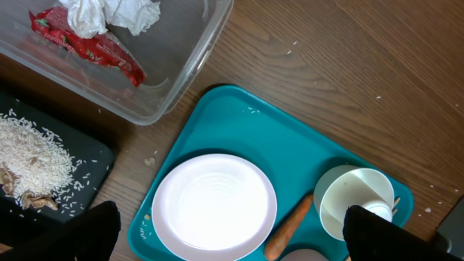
To get the red wrapper at (98, 50) straight ahead of the gripper, up or down in its camera view? Tell me briefly.
Should be up.

Sideways move to line up with the tray at (237, 126), please. Give it in millimetres. Answer in a sentence.
It's 7 mm to the right.

Is the fingertip distance to the plate at (214, 206) shorter than 500 mm? Write 1 for yes and 0 for no.
1

In gripper-forward terms, how far away is the red wrapper at (98, 50) from the tips in millimetres? Tell me briefly.
Something like 212 mm.

gripper has to go left to reach the red wrapper at (98, 50)? Write 1 for yes and 0 for no.
1

What's the remaining forward stroke to the tray at (237, 126) in millimetres? Answer in a sentence.
I'd say 245 mm.

